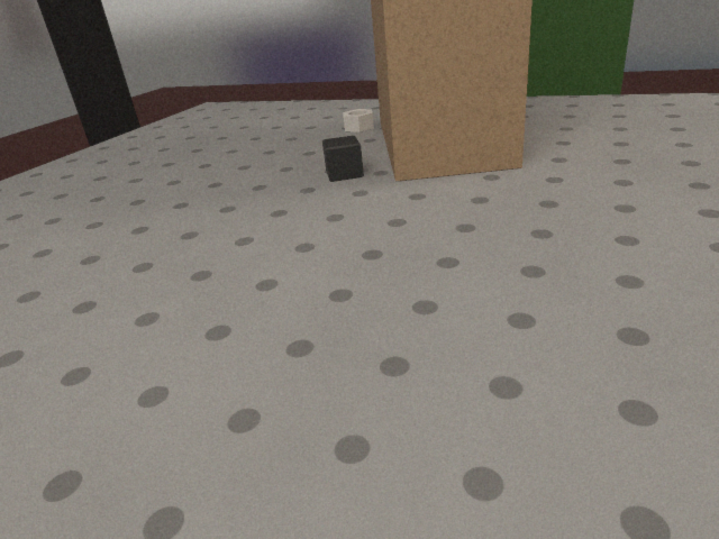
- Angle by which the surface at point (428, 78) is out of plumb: 0 deg
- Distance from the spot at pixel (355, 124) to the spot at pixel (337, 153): 123 mm
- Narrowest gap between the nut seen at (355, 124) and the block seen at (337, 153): 95 mm
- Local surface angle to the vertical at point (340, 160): 0 deg
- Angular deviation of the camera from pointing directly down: 61 deg
